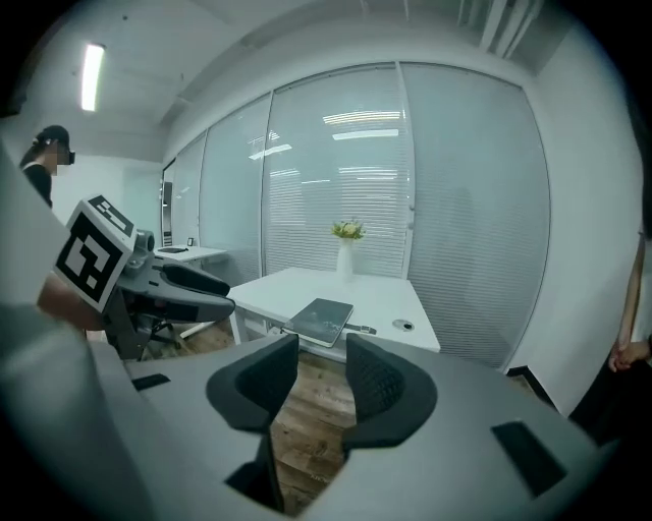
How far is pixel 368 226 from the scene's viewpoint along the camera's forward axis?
0.883 meters

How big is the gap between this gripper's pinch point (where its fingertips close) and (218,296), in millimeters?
128

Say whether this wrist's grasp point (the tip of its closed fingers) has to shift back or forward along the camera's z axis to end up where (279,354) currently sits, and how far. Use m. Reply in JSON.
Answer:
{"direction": "back", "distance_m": 0.024}

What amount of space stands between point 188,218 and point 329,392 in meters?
2.473

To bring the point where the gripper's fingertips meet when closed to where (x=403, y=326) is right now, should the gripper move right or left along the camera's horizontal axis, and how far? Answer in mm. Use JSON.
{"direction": "right", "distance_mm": 231}

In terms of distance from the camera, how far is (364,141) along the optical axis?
803 mm

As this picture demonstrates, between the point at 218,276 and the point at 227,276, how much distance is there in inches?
7.59

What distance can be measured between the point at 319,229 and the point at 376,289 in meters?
0.532

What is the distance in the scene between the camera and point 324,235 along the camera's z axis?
0.991m

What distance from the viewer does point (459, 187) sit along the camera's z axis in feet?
2.163

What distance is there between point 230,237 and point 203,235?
0.579 metres

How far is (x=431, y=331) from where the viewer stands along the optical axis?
1.181ft

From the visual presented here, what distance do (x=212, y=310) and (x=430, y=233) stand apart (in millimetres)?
965

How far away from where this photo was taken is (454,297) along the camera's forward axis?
2.467 ft

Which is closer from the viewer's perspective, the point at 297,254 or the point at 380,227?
the point at 380,227

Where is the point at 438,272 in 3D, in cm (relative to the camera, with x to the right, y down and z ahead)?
(64.8, 8.1, 77.5)

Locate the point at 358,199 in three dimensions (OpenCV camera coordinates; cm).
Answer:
(19.0, -35.0, 88.0)

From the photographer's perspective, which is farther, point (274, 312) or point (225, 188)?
point (225, 188)

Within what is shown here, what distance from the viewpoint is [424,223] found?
0.771 meters

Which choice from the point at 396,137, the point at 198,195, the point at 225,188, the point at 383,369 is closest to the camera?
the point at 383,369

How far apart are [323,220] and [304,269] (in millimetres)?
352

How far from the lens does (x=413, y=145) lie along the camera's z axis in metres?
0.707

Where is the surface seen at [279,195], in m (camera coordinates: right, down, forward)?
(-0.346, -0.462, 1.069)

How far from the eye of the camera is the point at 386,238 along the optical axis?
33.70 inches

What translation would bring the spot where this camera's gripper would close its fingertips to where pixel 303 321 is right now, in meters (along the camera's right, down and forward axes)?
(-0.057, 0.120, 0.295)

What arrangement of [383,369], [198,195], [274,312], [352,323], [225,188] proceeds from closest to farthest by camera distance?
[383,369]
[352,323]
[274,312]
[225,188]
[198,195]

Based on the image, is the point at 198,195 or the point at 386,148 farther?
the point at 198,195
